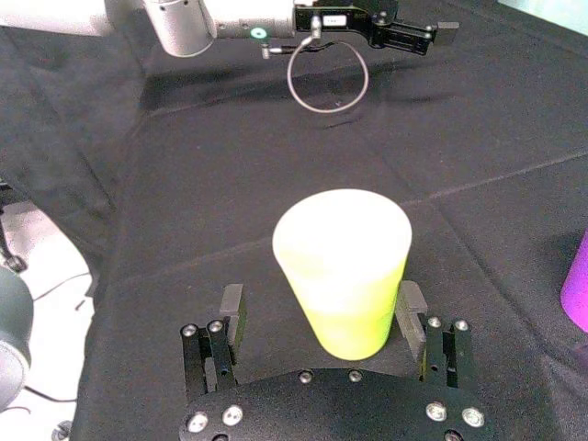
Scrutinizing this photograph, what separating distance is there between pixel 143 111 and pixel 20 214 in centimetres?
155.1

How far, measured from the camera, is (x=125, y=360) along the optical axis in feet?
0.749

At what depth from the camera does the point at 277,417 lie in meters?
0.115

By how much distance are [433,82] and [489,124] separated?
10.9cm

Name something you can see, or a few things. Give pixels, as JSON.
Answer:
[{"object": "yellow-green cup", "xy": [344, 266]}]

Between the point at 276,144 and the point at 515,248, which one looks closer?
the point at 515,248

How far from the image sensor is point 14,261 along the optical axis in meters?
1.378

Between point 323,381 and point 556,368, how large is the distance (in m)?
0.149

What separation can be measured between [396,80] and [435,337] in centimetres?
38.4

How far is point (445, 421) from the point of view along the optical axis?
0.366 feet

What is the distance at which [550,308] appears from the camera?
218mm

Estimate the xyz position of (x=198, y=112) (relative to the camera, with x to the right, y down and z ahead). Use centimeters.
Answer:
(-12.4, -14.3, 45.3)

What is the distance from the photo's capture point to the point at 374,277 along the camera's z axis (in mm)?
147

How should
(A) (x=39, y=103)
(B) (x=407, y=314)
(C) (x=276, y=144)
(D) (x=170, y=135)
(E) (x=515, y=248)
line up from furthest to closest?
1. (A) (x=39, y=103)
2. (D) (x=170, y=135)
3. (C) (x=276, y=144)
4. (E) (x=515, y=248)
5. (B) (x=407, y=314)

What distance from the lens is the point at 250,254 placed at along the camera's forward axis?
10.94 inches

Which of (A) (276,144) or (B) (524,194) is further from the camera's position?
(A) (276,144)

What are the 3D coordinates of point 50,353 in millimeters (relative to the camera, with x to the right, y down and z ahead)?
(-749, 385, 1085)

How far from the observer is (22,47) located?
27.12 inches
